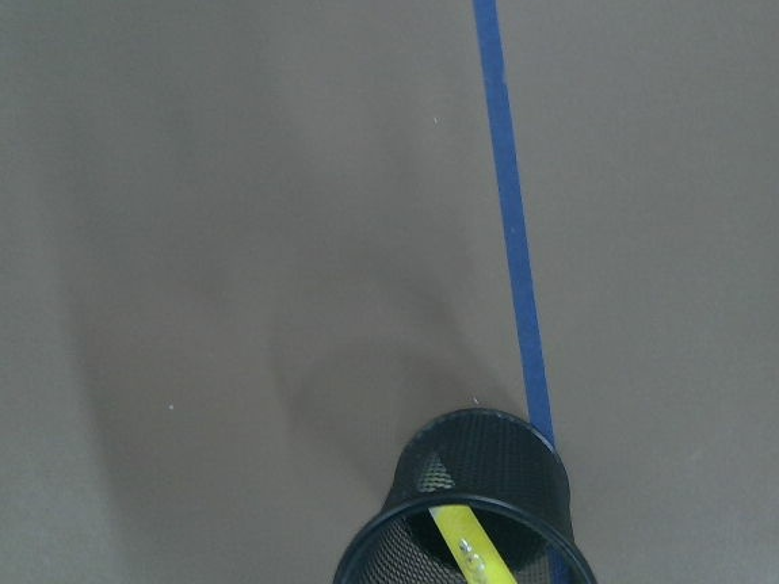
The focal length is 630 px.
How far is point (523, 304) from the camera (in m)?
0.290
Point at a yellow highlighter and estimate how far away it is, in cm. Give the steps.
Location: (480, 562)
Edge pixels: (454, 557), (488, 537)
Size in the image = √((488 - 454)² + (557 - 537)²) = 39 px
True size ≈ 1.6 cm
Depth = focal length · true size / size in the image = 630 · 1.6 / 39 = 25.8 cm
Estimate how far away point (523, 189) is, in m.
0.285
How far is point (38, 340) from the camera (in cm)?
32.1
